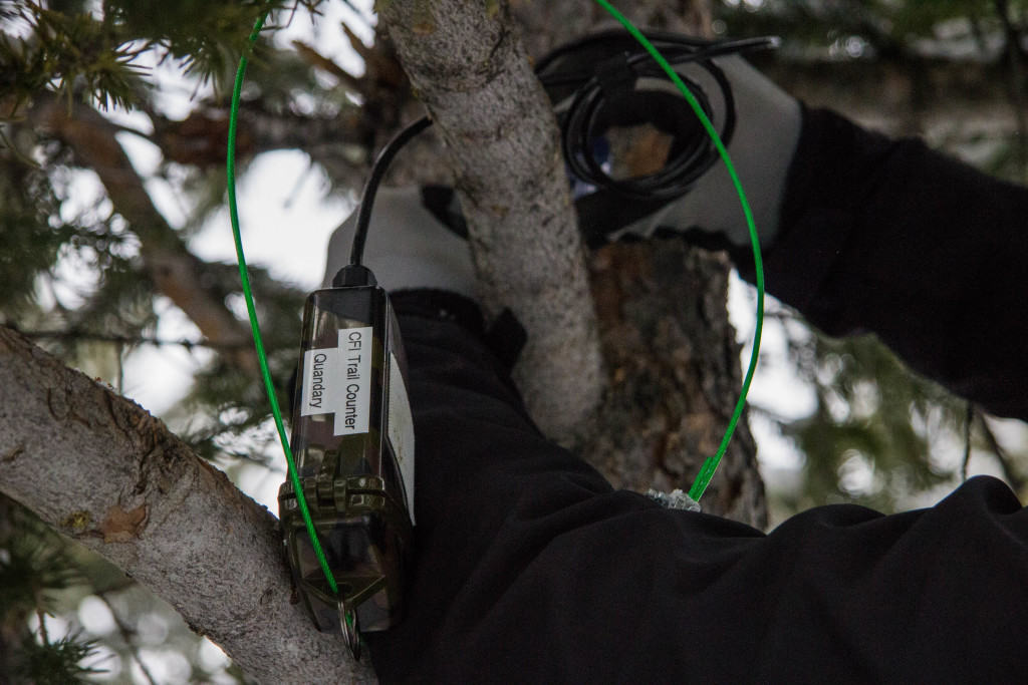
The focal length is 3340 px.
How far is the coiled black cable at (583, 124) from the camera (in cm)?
154.3
